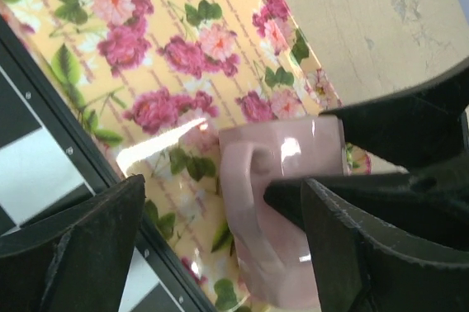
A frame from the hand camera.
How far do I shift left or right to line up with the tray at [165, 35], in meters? 0.045 meters to the left
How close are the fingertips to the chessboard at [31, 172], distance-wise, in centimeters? approximately 9.8 centimeters
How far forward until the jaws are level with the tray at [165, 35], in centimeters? approximately 12.9 centimeters
